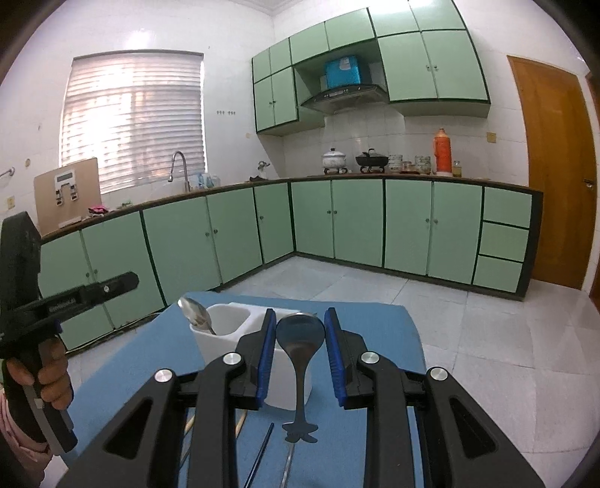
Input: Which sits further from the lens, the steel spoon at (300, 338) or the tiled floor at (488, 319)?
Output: The more distant is the tiled floor.
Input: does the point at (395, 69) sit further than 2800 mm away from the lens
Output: No.
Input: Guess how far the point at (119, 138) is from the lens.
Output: 126.8 cm from the camera.
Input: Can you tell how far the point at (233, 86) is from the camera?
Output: Around 195.6 cm.
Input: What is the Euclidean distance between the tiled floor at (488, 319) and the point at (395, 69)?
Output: Approximately 184.1 cm.
